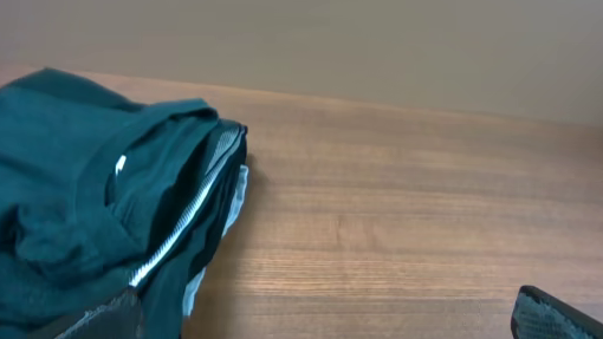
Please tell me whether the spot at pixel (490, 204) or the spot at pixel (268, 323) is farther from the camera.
the spot at pixel (490, 204)

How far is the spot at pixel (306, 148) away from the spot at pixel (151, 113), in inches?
8.4 in

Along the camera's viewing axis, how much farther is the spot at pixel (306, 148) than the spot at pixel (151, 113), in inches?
6.4 in

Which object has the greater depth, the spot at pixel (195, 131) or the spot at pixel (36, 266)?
the spot at pixel (195, 131)

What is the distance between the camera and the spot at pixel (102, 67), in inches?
23.2 in

